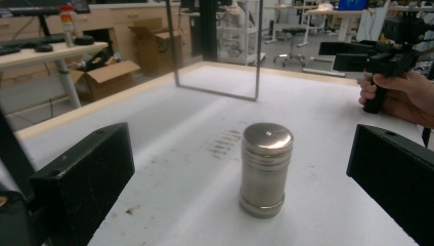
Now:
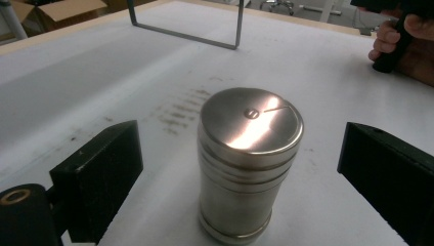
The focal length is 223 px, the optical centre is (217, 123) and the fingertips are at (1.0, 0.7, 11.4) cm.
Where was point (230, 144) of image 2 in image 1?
[259, 145]
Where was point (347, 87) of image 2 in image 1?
[342, 125]
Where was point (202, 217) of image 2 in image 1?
[243, 200]
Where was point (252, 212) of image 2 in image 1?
[272, 187]
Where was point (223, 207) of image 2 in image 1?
[256, 184]
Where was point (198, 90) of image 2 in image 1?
[230, 130]
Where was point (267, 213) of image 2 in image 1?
[281, 193]
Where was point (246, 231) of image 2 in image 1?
[269, 203]
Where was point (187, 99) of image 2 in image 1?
[224, 136]
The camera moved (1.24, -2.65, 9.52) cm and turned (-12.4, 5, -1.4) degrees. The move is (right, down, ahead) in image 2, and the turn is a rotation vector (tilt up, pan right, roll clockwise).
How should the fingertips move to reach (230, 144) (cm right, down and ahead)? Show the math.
In image 1: (259, 145)
Lens distortion: small
Corrected for the turn = (259, 145) rotated by (12.4, -5, 1.4) degrees = (239, 97)
Shift in y = 97 - 144 = -47 px
Pixels from centre = 97 - 123 = -26 px
Depth = (focal length · move down - pixels from centre · move ahead) / shift = (223 · (-2.65) - (-26) · 9.52) / (-47) = (-590.95 - (-247.52)) / (-47) = -343.43 / (-47) = 7.3 cm
Right of the camera = (x - centre x) · depth / focal length = (230 - 217) · 7.3 / 223 = 0.4 cm
Down from the camera = (y - centre y) · depth / focal length = (144 - 123) · 7.3 / 223 = 0.7 cm
Offset = (right, down, depth) - fingertips = (0.4, 0.7, 7.3) - (1.0, 0.7, 11.4) = (-0.6, 0.0, -4.1) cm
Between the fingers? maybe
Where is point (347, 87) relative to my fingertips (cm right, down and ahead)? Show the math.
In image 1: (342, 125)
Lens distortion: small
Corrected for the turn = (342, 125) rotated by (12.4, -5, 1.4) degrees = (320, 80)
Shift in x = 320 - 347 = -27 px
Pixels from centre = 320 - 217 = 103 px
Depth = (focal length · move right - pixels from centre · move ahead) / shift = (223 · 1.24 - 103 · 9.52) / (-27) = (276.52 - 980.56) / (-27) = -704.04 / (-27) = 26.1 cm
Right of the camera ≈ 15.4 cm
Down from the camera ≈ -4.2 cm
Offset = (right, down, depth) - fingertips = (15.4, -4.2, 26.1) - (1.0, 0.7, 11.4) = (14.4, -4.9, 14.7) cm
Between the fingers? no
